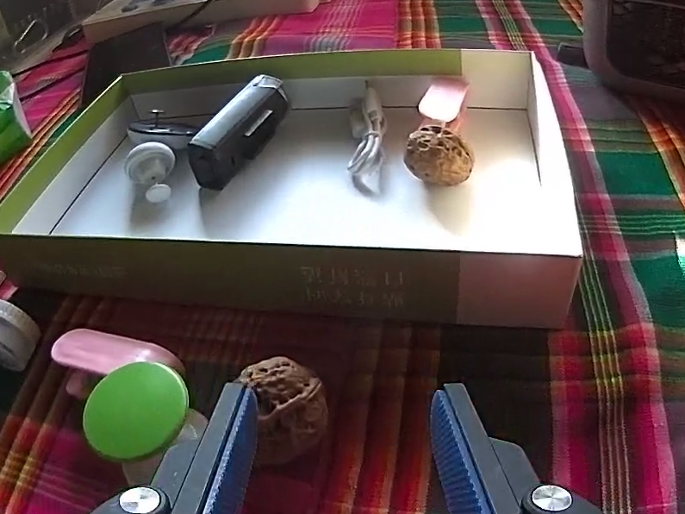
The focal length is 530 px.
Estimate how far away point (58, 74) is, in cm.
43.8
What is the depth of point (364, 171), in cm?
24.4
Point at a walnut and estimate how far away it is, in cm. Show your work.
Location: (286, 405)
Edge pixels: (274, 357), (298, 457)
Size in pixels = sqrt((298 - 274)**2 + (457 - 357)**2) = 103 px
Real size ~ 2.9 cm
Depth = focal length * real size / size in pixels = 530 * 2.9 / 103 = 14.9 cm
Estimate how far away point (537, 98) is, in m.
0.228
